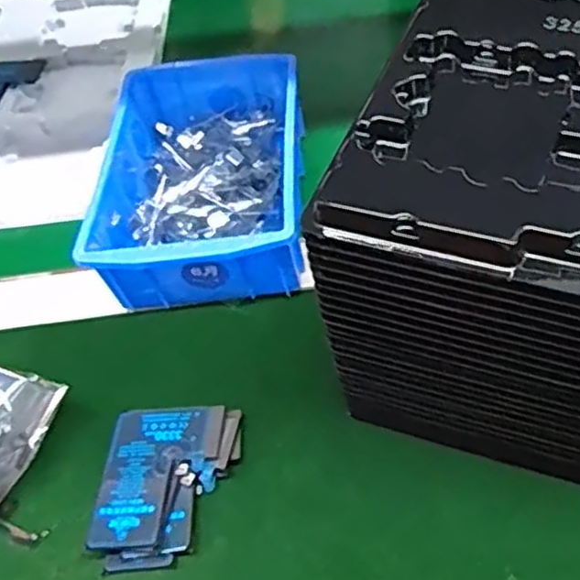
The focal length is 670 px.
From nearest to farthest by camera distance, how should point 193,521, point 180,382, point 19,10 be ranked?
point 193,521
point 180,382
point 19,10

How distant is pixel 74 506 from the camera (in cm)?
40.4

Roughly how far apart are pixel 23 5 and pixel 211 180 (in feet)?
1.276

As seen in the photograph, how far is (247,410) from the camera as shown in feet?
1.360

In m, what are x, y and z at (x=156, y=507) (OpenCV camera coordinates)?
(-0.067, 0.114, 0.371)

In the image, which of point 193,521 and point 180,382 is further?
point 180,382

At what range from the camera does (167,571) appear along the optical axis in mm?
369

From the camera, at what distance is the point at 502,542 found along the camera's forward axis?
0.335 m

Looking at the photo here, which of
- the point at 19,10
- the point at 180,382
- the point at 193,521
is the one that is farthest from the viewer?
the point at 19,10

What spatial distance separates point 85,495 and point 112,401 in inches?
2.27

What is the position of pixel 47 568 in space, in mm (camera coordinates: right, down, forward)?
(-124, 147, 384)

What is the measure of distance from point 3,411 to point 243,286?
0.506 feet

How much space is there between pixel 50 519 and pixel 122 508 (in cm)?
5.4

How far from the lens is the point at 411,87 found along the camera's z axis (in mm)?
300

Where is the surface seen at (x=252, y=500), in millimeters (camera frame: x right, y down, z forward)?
(-18, 117, 384)

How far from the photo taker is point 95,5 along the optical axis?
0.730 meters

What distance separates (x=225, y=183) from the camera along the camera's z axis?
493 mm

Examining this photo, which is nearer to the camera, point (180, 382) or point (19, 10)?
point (180, 382)

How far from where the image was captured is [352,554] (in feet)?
1.162

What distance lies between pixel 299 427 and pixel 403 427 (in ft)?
0.214

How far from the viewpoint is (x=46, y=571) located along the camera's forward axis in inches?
15.08

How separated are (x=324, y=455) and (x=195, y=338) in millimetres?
120
